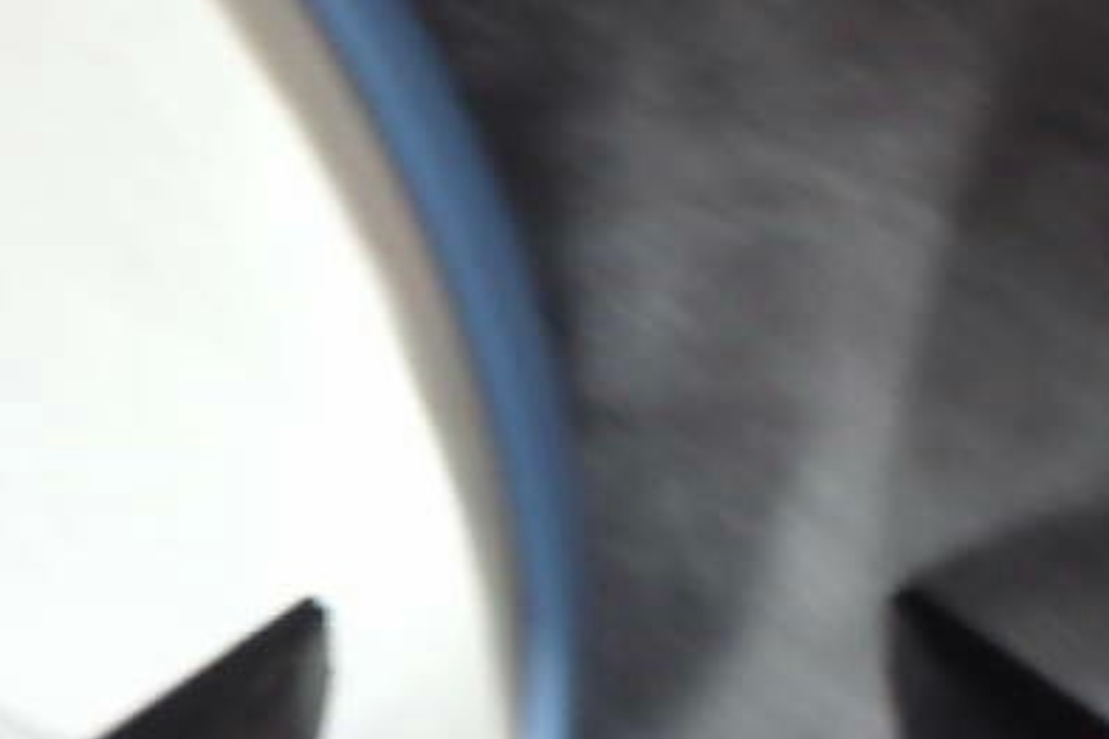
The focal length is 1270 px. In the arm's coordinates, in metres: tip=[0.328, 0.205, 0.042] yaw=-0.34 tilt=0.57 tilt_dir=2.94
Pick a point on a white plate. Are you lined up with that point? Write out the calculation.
White plate: pixel (21, 221)
Spot straight below the gripper: (695, 557)
Error right in the image ~ -0.076 m
Error up in the image ~ 0.028 m
Image right, in the arm's axes = (cos(yaw), sin(yaw)) = (cos(-0.34), sin(-0.34)) = (0.943, -0.333)
Image up, in the arm's axes = (-sin(yaw), cos(yaw)) = (0.333, 0.943)
Move = error right * image right + error up * image up = -0.076 * (0.943, -0.333) + 0.028 * (0.333, 0.943) = (-0.062, 0.052) m
New position = tip + move = (0.328, 0.205) + (-0.062, 0.052) = (0.266, 0.257) m
Distance to move = sqrt((-0.062)**2 + 0.052**2) = 0.081 m
Lined up (within 0.02 m)? 0.081 >= 0.02, so no
